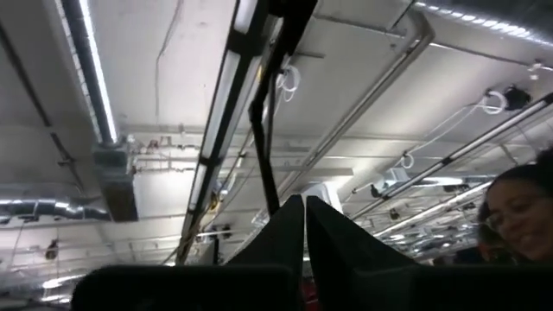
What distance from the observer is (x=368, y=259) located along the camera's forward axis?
0.060m

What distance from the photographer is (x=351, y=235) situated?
72mm

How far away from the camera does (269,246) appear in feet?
0.216

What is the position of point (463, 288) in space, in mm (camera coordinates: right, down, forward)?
(24, 17, 36)

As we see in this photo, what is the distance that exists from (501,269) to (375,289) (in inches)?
0.74

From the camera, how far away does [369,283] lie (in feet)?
0.163

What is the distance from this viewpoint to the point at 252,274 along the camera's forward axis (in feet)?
0.116

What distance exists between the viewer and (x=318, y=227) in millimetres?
82

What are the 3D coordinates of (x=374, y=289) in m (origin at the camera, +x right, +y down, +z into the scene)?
(0.016, 0.022, 0.048)

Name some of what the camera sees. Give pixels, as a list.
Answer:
- ceiling (289, 152)

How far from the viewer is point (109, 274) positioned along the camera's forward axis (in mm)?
35

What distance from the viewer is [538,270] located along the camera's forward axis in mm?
35
